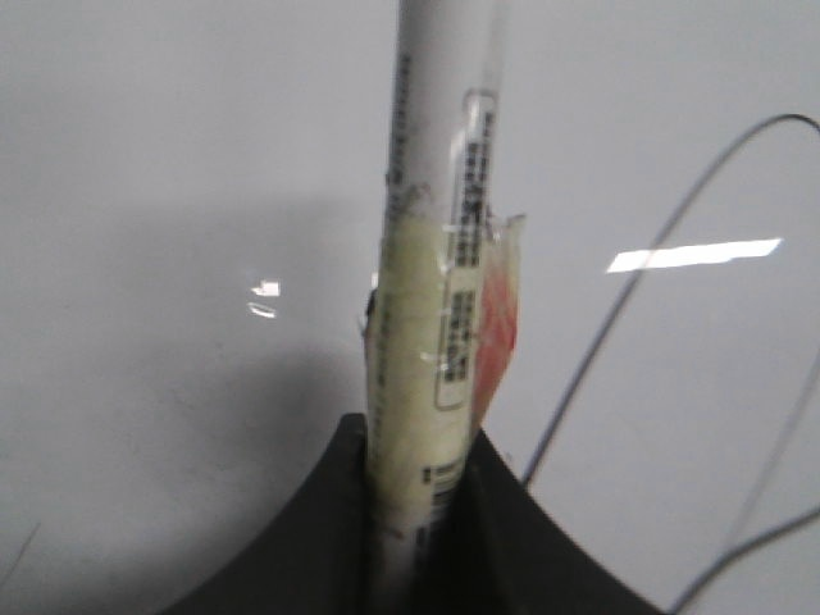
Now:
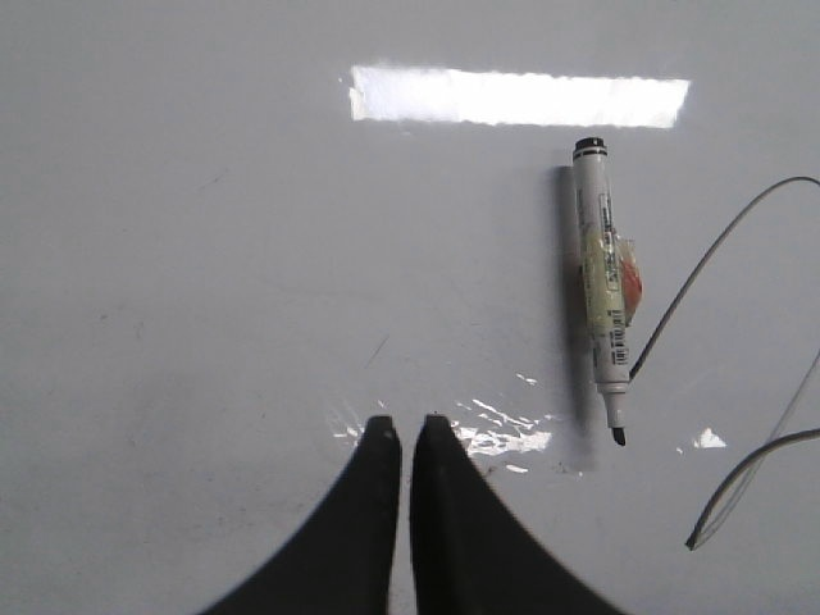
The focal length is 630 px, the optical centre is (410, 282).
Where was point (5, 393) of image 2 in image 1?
out of view
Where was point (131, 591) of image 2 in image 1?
out of view
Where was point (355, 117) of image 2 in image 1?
out of view
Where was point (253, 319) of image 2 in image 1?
out of view
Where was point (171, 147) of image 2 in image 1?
out of view
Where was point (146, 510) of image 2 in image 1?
out of view
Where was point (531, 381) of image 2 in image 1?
hidden
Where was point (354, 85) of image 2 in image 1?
out of view
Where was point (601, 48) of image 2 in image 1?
out of view
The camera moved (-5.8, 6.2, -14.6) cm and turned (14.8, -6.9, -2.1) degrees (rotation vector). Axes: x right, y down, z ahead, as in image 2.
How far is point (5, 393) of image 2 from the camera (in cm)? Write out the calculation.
In image 1: out of view, so can't triangulate
Estimated depth ≈ 24.7 cm
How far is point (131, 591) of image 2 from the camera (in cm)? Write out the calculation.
In image 1: out of view, so can't triangulate
Estimated depth ≈ 24.3 cm
